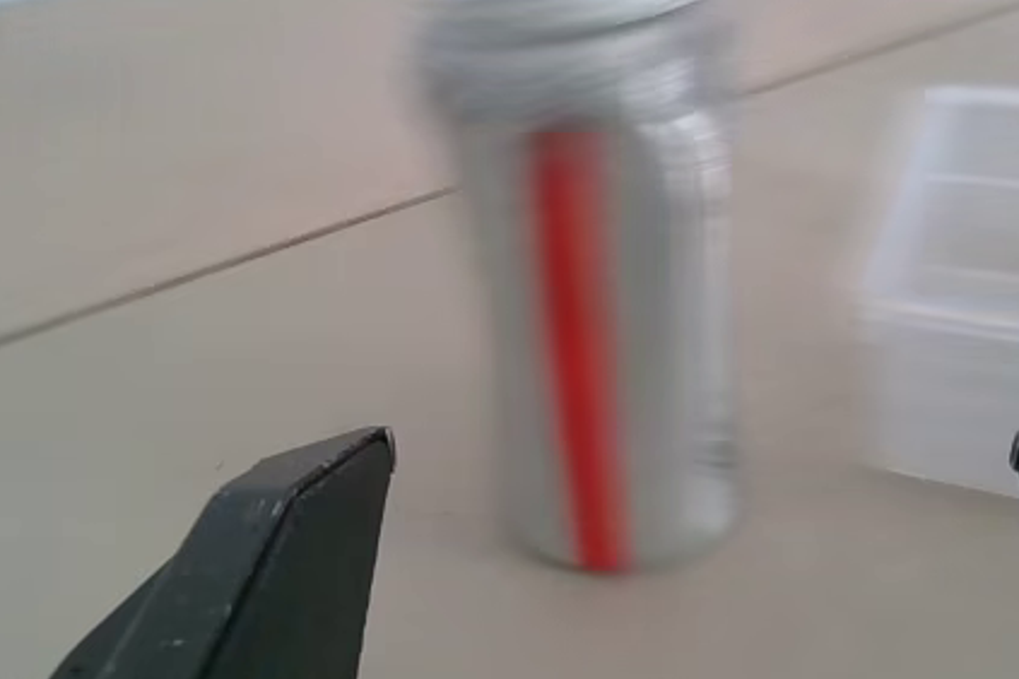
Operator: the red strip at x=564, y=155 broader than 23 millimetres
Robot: nope
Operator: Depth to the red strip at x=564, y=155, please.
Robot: It's about 13.6 centimetres away.
